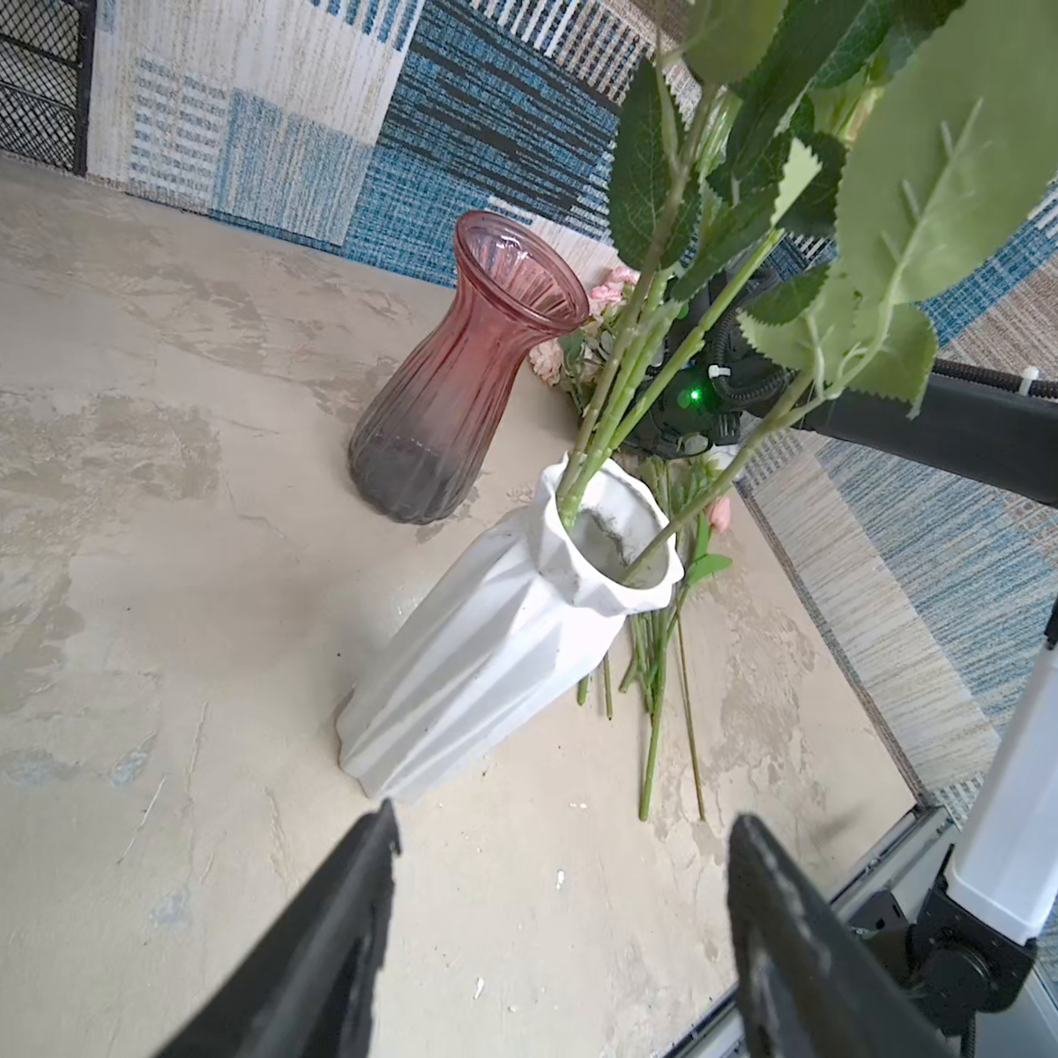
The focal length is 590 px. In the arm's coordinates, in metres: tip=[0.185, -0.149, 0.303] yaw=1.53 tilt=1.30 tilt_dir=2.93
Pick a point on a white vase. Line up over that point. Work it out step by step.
White vase: at (521, 614)
Where the gripper would land: (209, 1044)
Error right in the picture: about 0.038 m
Error up in the picture: about 0.112 m
Picture right, in the arm's axes = (cos(yaw), sin(yaw)) = (cos(1.53), sin(1.53)) = (0.041, 0.999)
Picture up, in the arm's axes = (-sin(yaw), cos(yaw)) = (-0.999, 0.041)
Move = error right * picture right + error up * picture up = 0.038 * (0.041, 0.999) + 0.112 * (-0.999, 0.041) = (-0.110, 0.043) m
Goal = tip + move = (0.185, -0.149) + (-0.110, 0.043) = (0.075, -0.106) m
Distance to move = sqrt((-0.110)^2 + 0.043^2) = 0.118 m
Lined up before moving (within 0.02 m)? 0.118 >= 0.02, so no
